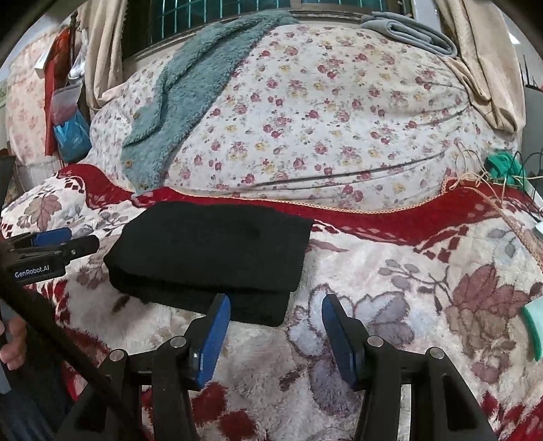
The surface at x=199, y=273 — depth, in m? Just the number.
0.189

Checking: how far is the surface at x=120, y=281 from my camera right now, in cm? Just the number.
20.6

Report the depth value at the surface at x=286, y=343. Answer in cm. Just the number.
16.5

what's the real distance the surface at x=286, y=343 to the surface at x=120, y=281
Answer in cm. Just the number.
20.0

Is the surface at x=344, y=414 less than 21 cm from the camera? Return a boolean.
True

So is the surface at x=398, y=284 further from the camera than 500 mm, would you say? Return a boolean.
False

